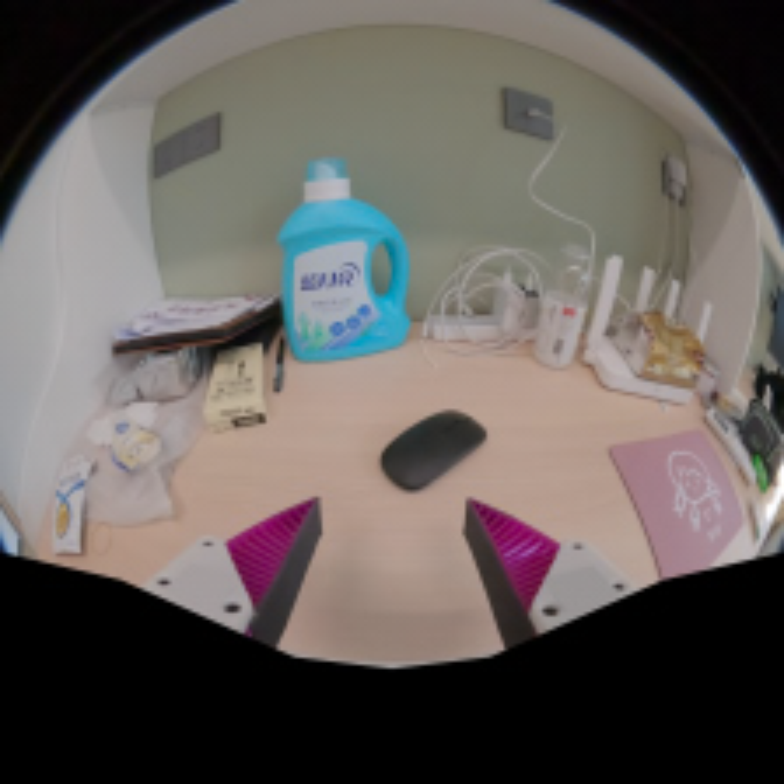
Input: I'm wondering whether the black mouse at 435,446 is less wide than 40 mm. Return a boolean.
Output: False
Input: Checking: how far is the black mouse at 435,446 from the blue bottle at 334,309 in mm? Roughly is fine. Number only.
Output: 223
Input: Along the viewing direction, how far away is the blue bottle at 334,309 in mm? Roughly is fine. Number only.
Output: 384
